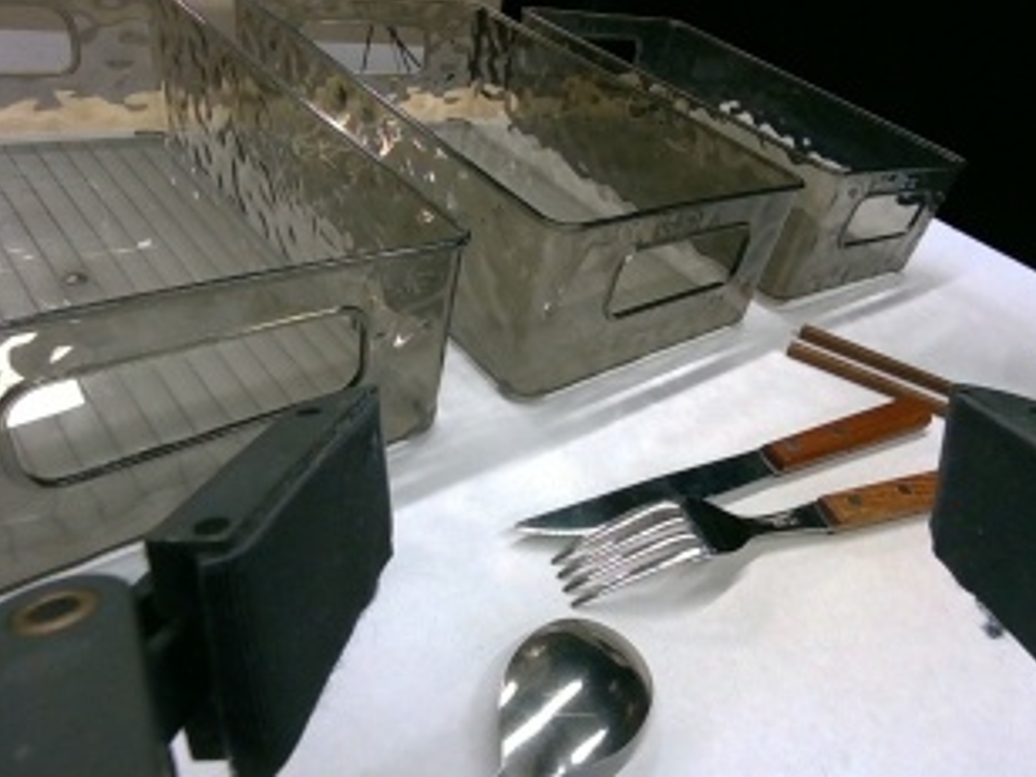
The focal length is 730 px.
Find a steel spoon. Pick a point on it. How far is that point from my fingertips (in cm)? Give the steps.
Where the fingertips would meet: at (667, 422), depth ≈ 11.4 cm
Steel spoon: at (573, 704), depth ≈ 18.8 cm
Forward = object depth - fingertip depth = 18.8 - 11.4 = 7.4 cm
Right of the fingertips ≈ -1.8 cm
Down from the fingertips ≈ 7.8 cm
Total distance = sqrt(forward^2 + right^2 + down^2) = sqrt(7.4^2 + (-1.8)^2 + 7.8^2) = 10.9 cm
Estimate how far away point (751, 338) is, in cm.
36.4
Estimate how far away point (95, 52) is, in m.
0.340
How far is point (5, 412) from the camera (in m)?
0.149
